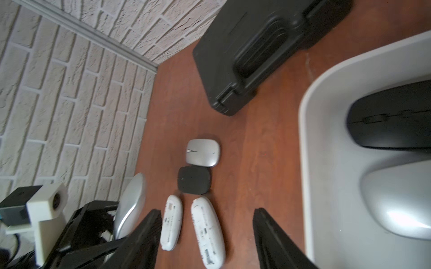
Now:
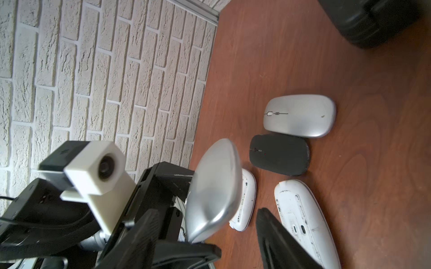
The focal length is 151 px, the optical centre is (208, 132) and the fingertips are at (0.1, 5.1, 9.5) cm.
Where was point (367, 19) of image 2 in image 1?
[220, 105]
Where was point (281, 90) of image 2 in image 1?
[196, 133]
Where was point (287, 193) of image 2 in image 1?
[197, 207]
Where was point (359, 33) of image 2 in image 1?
[220, 110]
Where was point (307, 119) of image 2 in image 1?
[207, 155]
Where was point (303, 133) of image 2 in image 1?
[205, 164]
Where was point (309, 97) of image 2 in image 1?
[207, 141]
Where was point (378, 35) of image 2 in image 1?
[229, 111]
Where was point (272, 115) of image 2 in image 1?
[189, 152]
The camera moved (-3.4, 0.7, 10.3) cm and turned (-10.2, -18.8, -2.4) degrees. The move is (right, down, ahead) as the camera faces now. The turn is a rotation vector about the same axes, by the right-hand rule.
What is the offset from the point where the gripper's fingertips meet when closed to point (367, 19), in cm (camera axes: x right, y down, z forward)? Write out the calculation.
In image 1: (220, 105)
Lens distortion: small
With the camera's turn undone = (220, 105) rotated by (10.2, 18.8, 2.4) degrees = (277, 74)
Shift in x = 277 - 367 = -90 px
Pixels from centre = 277 - 208 = 69 px
Depth = (focal length * move right - pixels from centre * move ahead) / shift = (151 * (-3.4) - 69 * 10.3) / (-90) = (-513.4 - 710.7) / (-90) = -1224.1 / (-90) = 13.6 cm
Right of the camera ≈ 14.4 cm
Down from the camera ≈ -9.5 cm
From the fingertips = (right, down, depth) - fingertips = (14.4, -9.5, 13.6) - (0.1, 5.1, 9.5) = (14.3, -14.6, 4.1) cm
Would the fingertips close on that exact spot? no
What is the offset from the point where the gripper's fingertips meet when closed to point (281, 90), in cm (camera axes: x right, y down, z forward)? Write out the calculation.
In image 1: (196, 133)
Lens distortion: small
With the camera's turn undone = (196, 133) rotated by (10.2, 18.8, 2.4) degrees = (247, 106)
Shift in x = 247 - 281 = -34 px
Pixels from centre = 247 - 208 = 39 px
Depth = (focal length * move right - pixels from centre * move ahead) / shift = (151 * (-3.4) - 39 * 10.3) / (-34) = (-513.4 - 401.7) / (-34) = -915.1 / (-34) = 26.9 cm
Right of the camera ≈ 13.1 cm
Down from the camera ≈ -7.0 cm
From the fingertips = (right, down, depth) - fingertips = (13.1, -7.0, 26.9) - (0.1, 5.1, 9.5) = (13.0, -12.1, 17.4) cm
Would the fingertips close on that exact spot? no
